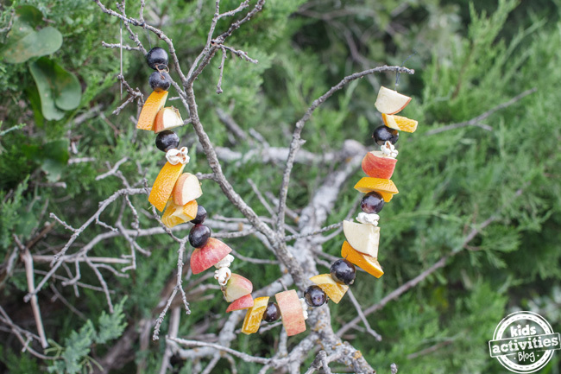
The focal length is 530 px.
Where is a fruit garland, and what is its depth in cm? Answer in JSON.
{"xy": [217, 251], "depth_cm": 49.2}
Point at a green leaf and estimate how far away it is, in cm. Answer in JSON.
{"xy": [46, 87], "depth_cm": 60.4}
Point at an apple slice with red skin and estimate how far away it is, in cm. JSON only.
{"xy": [291, 312], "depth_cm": 50.2}
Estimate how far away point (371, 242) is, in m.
0.506
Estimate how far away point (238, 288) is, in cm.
51.1
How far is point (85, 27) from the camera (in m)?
0.625
